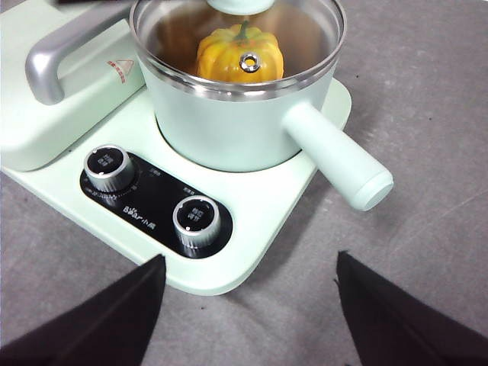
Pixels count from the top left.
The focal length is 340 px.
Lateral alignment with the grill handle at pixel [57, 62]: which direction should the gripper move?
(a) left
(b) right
a
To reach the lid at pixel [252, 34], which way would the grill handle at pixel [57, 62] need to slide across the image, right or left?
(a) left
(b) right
b
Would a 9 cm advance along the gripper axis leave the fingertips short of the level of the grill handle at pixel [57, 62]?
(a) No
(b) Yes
b
